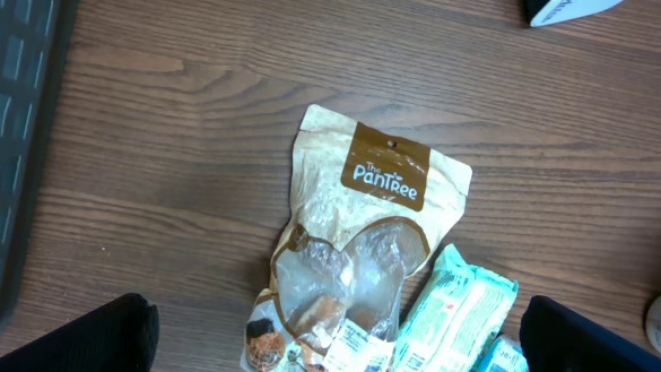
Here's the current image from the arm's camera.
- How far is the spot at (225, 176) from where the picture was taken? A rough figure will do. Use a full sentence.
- Looking through the camera, the spot at (225, 176) is about 308 millimeters away.
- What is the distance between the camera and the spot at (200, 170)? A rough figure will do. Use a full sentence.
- The distance from the camera to the spot at (200, 170) comes out to 306 millimeters.
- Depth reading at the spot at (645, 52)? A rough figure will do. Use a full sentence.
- From the viewpoint of this photo, the spot at (645, 52) is 342 millimeters away.
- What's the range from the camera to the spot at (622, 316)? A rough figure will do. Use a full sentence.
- The spot at (622, 316) sits 344 millimeters from the camera.
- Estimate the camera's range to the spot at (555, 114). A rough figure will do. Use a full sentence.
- Relative to the camera, the spot at (555, 114) sits at a depth of 335 millimeters.
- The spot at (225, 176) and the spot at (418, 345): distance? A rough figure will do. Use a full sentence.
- The spot at (418, 345) lies at a distance from the spot at (225, 176) of about 213 millimeters.
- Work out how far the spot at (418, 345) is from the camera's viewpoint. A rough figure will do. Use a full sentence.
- The depth of the spot at (418, 345) is 303 millimeters.
